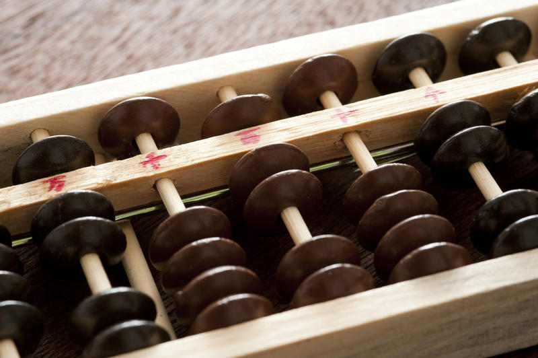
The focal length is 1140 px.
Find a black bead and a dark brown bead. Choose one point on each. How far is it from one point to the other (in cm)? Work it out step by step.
Black bead: at (81, 245), depth ≈ 26.2 cm
Dark brown bead: at (213, 290), depth ≈ 25.4 cm
Offset in the image plane ≈ 3.2 cm
Depth offset = 26.2 - 25.4 = 0.8 cm
Total distance = sqrt(offset in the image plane^2 + depth offset^2) = sqrt(3.2^2 + 0.8^2) = 3.3 cm
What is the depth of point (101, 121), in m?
0.292
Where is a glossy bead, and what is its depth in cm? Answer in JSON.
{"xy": [313, 261], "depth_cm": 26.1}
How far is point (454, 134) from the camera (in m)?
0.287
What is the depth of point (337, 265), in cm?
25.5
